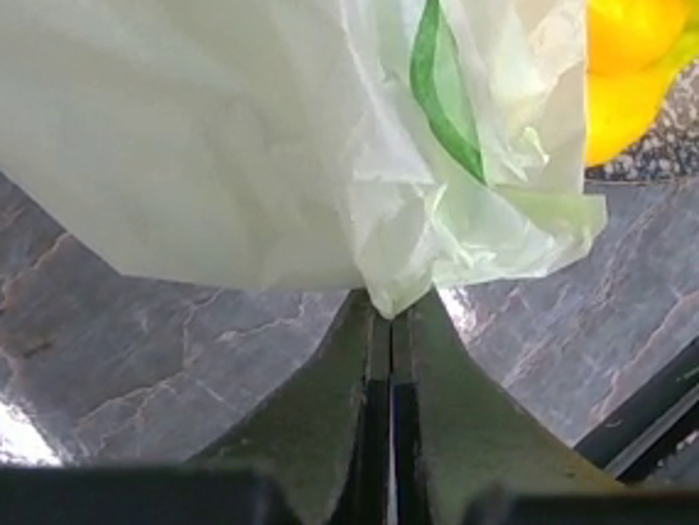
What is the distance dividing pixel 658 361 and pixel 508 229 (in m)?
0.262

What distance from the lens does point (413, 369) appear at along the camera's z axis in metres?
0.107

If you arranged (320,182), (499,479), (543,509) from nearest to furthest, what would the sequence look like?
1. (543,509)
2. (499,479)
3. (320,182)

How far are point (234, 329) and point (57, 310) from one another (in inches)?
2.14

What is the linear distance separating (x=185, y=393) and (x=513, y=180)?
18.8 centimetres

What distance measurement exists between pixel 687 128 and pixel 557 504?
13.25 inches

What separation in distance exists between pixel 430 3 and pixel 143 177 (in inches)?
2.01

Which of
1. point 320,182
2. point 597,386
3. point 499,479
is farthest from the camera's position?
point 597,386

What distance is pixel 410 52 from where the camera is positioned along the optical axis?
0.404 ft

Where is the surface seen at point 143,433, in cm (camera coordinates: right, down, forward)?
(-6.3, 5.2, 30.7)

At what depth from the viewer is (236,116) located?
5.17 inches

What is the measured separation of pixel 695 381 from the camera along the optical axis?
0.402 m

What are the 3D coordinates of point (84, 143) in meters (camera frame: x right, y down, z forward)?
(-0.039, -0.018, 0.145)

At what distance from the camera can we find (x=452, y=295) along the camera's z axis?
1.115ft

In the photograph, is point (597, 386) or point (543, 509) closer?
point (543, 509)

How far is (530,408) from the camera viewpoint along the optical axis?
0.363m

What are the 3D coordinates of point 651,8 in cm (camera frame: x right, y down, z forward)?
(8.4, -7.0, 25.7)

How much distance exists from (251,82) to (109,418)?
0.198 m

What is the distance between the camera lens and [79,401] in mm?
297

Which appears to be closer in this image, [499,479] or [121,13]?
[499,479]

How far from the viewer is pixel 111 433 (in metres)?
0.303

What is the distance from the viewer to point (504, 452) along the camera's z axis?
0.276ft

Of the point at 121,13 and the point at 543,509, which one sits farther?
the point at 121,13
